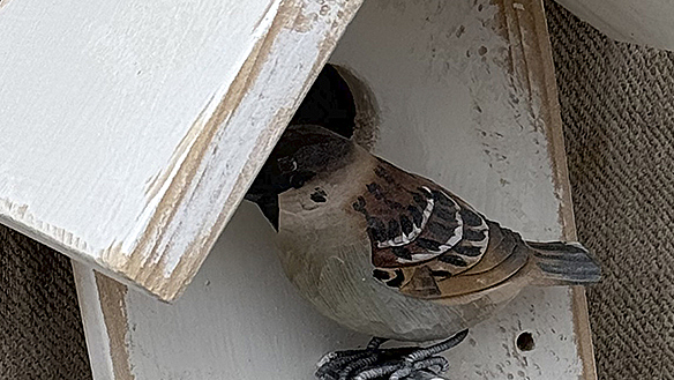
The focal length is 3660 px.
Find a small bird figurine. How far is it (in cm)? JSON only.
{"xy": [395, 251], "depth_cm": 89.5}
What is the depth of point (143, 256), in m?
0.822
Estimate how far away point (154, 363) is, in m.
0.931
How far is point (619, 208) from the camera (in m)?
1.034
